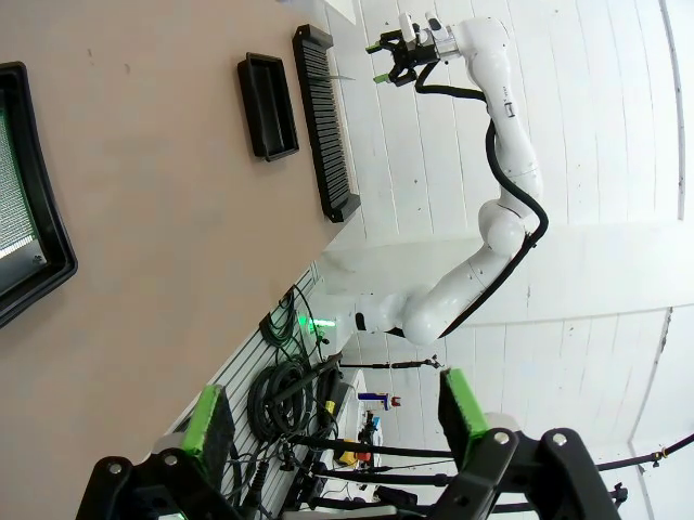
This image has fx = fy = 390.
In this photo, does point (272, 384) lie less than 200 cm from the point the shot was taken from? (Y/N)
Y

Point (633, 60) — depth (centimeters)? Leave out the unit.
149.2

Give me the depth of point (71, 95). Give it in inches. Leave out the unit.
11.3

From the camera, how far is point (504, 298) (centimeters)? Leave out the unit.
209.7

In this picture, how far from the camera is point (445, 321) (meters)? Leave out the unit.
1.037

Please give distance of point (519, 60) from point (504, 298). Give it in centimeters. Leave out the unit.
131.2

